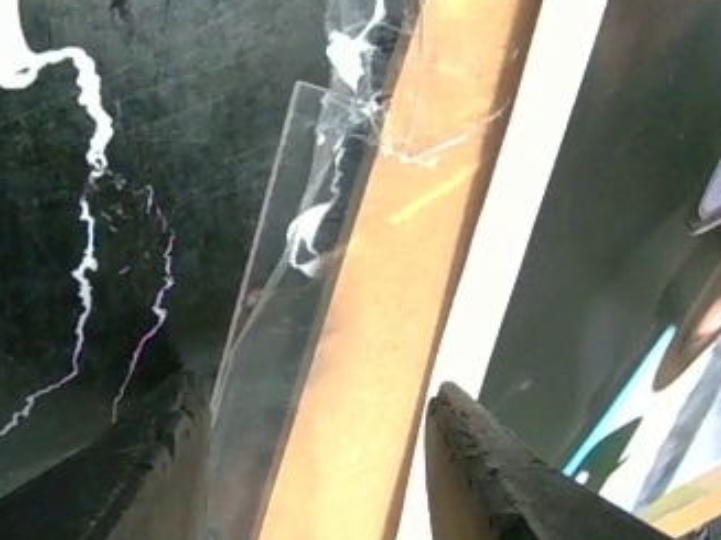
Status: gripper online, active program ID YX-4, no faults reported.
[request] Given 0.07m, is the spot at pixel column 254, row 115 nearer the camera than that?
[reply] no
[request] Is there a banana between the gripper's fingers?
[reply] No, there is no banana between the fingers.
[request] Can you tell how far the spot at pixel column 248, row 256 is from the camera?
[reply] about 0.138m
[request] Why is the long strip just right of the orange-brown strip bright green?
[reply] It's white, not green.
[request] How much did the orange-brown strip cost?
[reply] The photo can't show its price.
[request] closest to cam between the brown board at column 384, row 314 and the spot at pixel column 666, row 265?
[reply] the brown board at column 384, row 314
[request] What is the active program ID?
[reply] YX-4
